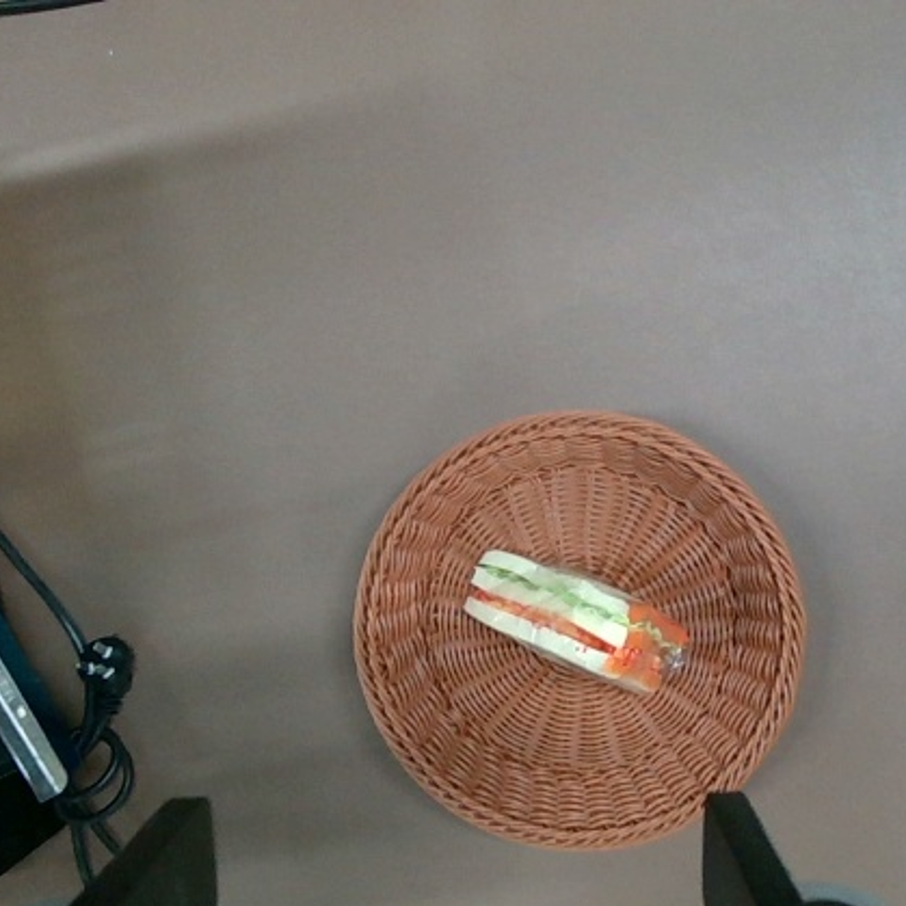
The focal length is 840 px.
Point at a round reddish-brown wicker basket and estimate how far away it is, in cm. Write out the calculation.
Location: (552, 757)
Endpoints: (355, 630), (803, 630)
Size in pixels = 803 − 355 = 448 px
Actual size ≈ 29.1 cm
Distance from the camera = focal length × actual size ÷ size in pixels = 840 × 29.1 ÷ 448 = 54.6 cm
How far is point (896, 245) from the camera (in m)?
0.560
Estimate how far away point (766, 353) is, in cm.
57.2
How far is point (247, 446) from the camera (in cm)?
59.3
